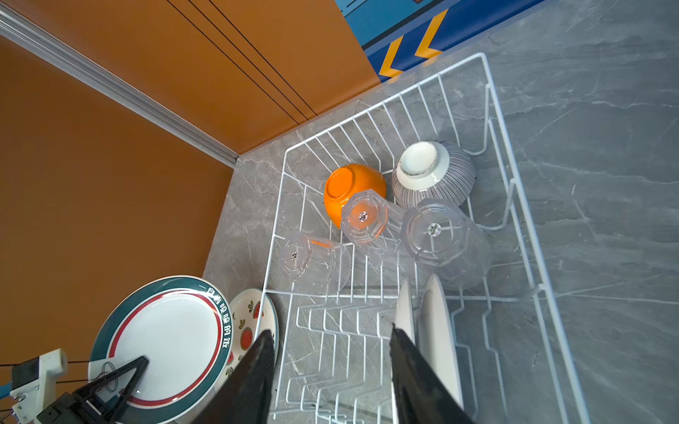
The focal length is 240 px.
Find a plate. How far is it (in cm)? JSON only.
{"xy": [170, 323], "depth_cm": 40.9}
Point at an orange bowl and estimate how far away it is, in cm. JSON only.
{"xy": [354, 177], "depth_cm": 37.7}
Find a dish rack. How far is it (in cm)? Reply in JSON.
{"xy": [333, 368], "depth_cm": 36.4}
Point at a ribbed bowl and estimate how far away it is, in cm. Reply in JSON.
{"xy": [453, 187], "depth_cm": 29.9}
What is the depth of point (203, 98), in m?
0.681
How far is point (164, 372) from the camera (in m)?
0.380
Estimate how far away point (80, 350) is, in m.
0.543
